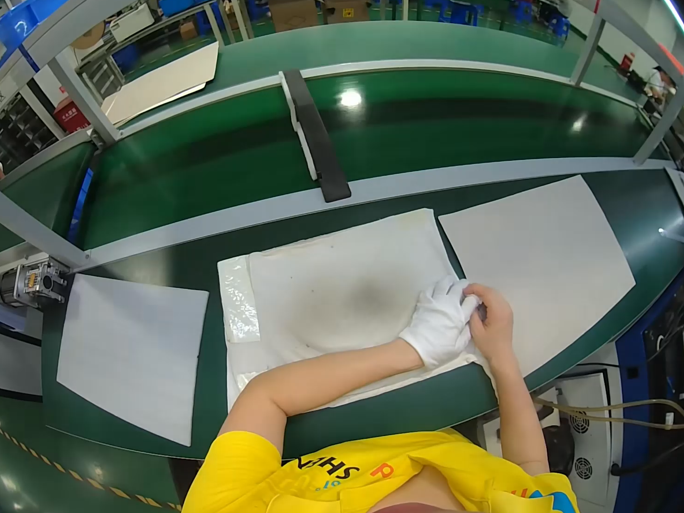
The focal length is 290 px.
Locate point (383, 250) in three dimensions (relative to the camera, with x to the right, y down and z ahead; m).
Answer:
(0.067, -0.009, 0.460)

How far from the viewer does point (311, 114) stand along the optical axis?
57.3 centimetres

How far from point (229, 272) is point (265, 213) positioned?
0.126 meters

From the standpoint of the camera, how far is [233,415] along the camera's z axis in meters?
0.288

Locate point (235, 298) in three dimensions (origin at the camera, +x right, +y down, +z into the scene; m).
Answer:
(-0.165, 0.067, 0.421)

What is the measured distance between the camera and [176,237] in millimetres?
489

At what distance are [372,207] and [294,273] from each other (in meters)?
0.181

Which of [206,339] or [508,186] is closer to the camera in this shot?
[206,339]

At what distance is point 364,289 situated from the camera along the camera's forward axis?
0.437 m

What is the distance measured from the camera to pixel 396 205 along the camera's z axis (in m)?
0.496

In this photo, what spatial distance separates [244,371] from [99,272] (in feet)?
1.292

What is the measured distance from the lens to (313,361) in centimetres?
38.7

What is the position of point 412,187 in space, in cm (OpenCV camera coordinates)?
(13.2, -12.7, 50.7)

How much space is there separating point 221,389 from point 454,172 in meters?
0.568

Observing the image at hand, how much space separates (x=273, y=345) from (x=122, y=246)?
40.5cm

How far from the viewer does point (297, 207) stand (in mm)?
499

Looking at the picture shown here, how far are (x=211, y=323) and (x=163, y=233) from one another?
232mm

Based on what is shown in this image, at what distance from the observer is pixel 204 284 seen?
0.452 m

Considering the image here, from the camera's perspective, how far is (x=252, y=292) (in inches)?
16.83
